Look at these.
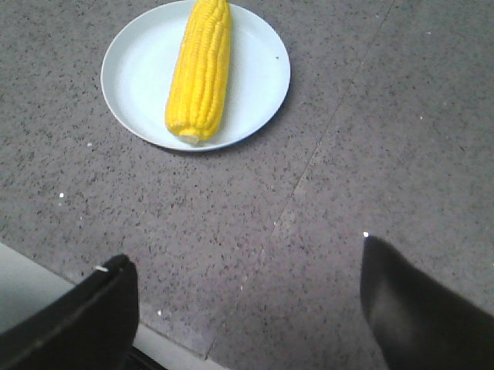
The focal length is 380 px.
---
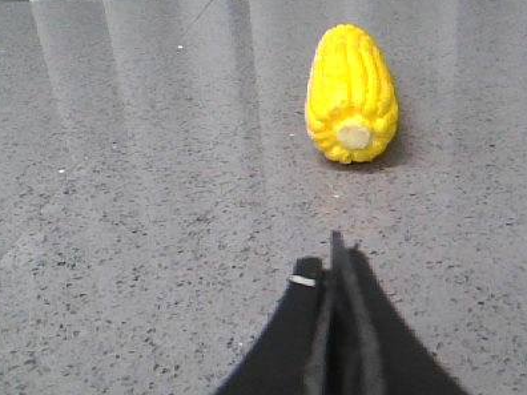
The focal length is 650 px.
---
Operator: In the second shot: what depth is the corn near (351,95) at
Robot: 13.7 inches
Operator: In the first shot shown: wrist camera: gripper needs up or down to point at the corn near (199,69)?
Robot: up
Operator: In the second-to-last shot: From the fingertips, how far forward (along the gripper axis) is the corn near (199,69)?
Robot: 10.2 inches
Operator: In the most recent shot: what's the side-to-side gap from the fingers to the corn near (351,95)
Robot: right: 0.4 inches
